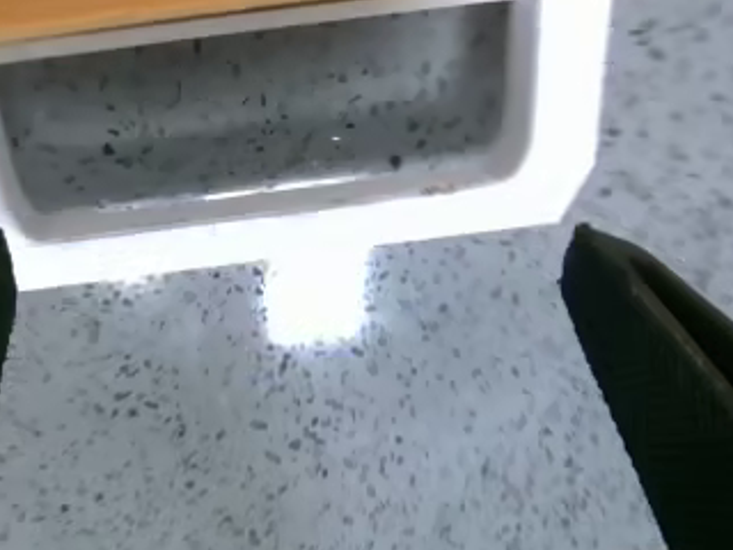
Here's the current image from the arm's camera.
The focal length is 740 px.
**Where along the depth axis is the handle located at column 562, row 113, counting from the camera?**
About 17.2 centimeters from the camera.

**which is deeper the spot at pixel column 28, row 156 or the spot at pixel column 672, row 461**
The spot at pixel column 28, row 156 is further away.

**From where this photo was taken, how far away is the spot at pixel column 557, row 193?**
Approximately 18.0 centimeters.

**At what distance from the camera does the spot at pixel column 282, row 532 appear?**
About 24.6 centimeters from the camera.

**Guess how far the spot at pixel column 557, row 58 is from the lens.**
Around 16.6 centimeters.

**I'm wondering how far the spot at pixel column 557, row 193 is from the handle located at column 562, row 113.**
I'd say 1.9 centimeters.

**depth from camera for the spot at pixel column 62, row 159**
That's 18.3 centimeters.

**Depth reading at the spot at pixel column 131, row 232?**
Around 16.0 centimeters.

